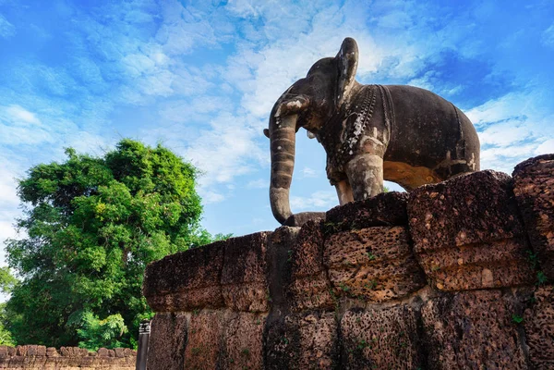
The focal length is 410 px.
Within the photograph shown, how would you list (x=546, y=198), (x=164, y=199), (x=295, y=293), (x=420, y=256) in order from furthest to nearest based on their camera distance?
(x=164, y=199) > (x=295, y=293) > (x=420, y=256) > (x=546, y=198)

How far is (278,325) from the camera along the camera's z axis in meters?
2.49

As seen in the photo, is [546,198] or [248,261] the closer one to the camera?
[546,198]

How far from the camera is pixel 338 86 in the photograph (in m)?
3.68

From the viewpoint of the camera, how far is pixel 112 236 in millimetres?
16453

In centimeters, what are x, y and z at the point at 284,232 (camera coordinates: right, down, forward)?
(5, 31, 269)

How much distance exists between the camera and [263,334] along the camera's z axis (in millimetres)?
2561

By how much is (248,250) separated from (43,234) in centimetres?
1628

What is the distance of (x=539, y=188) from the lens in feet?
5.33

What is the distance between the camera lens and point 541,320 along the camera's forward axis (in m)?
1.58

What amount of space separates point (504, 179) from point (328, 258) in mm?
981

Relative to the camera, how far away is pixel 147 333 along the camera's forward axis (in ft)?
19.4

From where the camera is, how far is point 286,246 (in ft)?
8.70

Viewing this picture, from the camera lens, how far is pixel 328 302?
7.66 feet

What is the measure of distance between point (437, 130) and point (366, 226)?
1753 mm

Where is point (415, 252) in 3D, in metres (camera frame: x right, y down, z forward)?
(0.66, 0.32, 1.98)

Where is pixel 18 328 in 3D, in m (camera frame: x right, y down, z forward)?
(-10.54, 5.84, 16.81)

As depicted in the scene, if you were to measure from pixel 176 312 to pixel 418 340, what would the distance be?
6.94 ft

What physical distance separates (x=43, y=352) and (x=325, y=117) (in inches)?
469

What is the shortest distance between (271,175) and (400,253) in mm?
1688

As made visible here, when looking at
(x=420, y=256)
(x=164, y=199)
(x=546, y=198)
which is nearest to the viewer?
(x=546, y=198)

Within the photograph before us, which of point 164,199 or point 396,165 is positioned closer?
point 396,165

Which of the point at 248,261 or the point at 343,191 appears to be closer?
the point at 248,261
